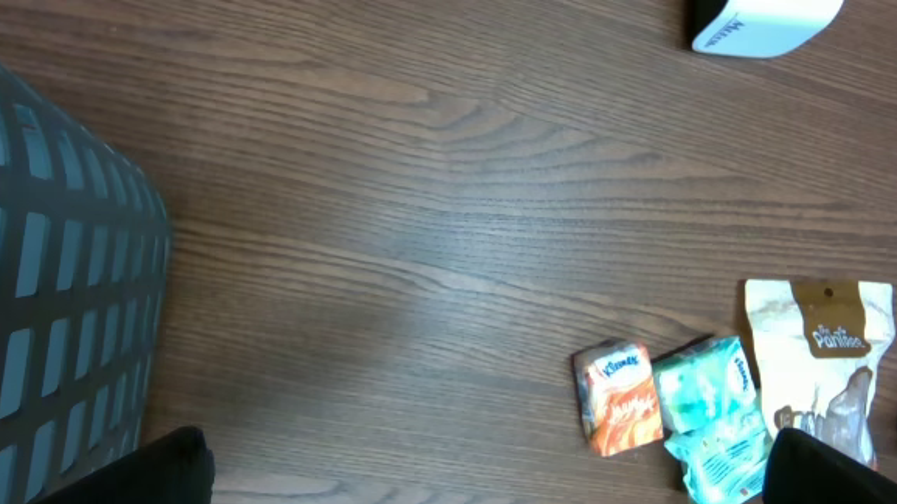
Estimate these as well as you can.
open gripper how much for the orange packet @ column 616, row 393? Just about 5.5cm.
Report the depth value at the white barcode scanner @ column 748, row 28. About 36.6cm.
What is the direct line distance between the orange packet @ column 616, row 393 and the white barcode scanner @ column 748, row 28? roughly 28.4cm
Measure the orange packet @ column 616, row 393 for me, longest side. Probably 7.8cm.
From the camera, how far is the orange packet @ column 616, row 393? Depth: 36.1cm.
